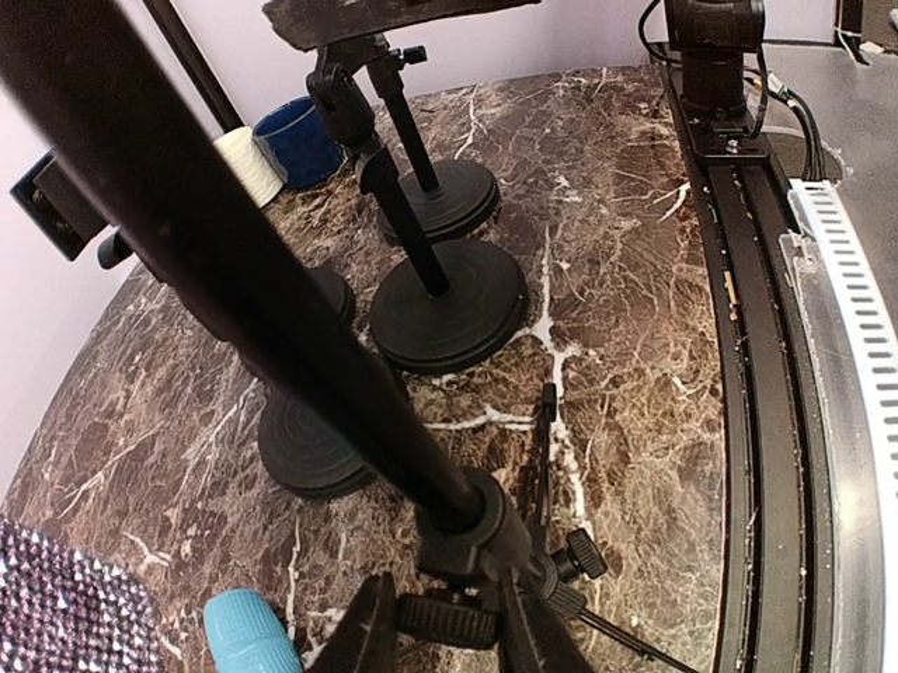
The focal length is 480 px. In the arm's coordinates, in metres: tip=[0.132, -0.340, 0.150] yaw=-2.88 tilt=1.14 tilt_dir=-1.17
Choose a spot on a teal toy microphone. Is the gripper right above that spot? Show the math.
Teal toy microphone: pixel (247, 638)
Going straight down, the gripper lands at: (449, 593)
Offset right in the image ≈ -0.138 m
Offset up in the image ≈ -0.006 m
Image right, in the arm's axes = (cos(yaw), sin(yaw)) = (cos(-2.88), sin(-2.88)) = (-0.966, -0.259)
Image up, in the arm's axes = (-sin(yaw), cos(yaw)) = (0.259, -0.966)
Move = offset right × image right + offset up × image up = -0.138 × (-0.966, -0.259) + (-0.006) × (0.259, -0.966) = (0.132, 0.042) m
New position = tip + move = (0.132, -0.340) + (0.132, 0.042) = (0.264, -0.298) m
Distance to move = √(0.132² + 0.042²) = 0.139 m
Lined up (within 0.02 m)? 0.139 ≥ 0.02, so no
